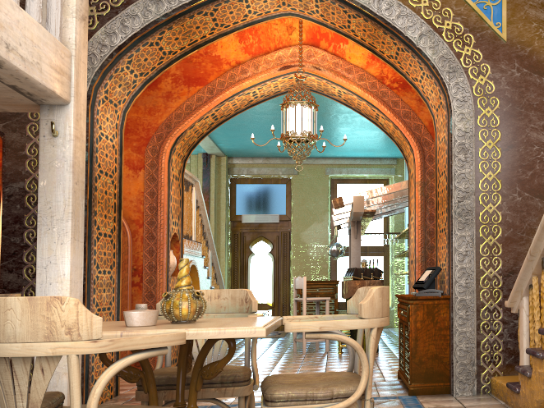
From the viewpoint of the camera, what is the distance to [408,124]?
10.5 m

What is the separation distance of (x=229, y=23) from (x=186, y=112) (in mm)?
2584

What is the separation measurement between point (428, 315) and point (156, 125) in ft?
17.7

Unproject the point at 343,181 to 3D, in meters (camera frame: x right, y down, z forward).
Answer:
(1.82, -0.61, 18.45)

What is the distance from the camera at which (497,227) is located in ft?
23.3

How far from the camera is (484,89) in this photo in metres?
7.28

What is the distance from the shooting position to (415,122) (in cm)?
1049

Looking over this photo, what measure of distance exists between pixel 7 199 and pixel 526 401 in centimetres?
528

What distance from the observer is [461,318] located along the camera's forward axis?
6.94 m

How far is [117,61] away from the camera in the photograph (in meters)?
7.74

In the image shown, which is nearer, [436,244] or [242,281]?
[436,244]

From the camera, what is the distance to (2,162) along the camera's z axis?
7.61 meters

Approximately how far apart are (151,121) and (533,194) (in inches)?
231

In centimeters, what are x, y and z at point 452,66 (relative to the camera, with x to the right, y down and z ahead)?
(183, -146, 722)

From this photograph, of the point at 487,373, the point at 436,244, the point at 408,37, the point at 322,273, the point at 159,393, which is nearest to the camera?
the point at 159,393

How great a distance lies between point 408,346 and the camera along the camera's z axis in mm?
7245

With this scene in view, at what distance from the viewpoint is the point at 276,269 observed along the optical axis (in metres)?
18.5

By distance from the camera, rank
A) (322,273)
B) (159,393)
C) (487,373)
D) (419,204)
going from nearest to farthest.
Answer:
(159,393), (487,373), (419,204), (322,273)

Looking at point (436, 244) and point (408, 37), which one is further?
point (436, 244)

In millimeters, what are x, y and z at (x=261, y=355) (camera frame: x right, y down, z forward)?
(-124, 2564, 12089)

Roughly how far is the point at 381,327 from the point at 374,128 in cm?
1142

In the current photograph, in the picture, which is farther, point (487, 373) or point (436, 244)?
point (436, 244)

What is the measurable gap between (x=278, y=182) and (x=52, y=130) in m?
13.4
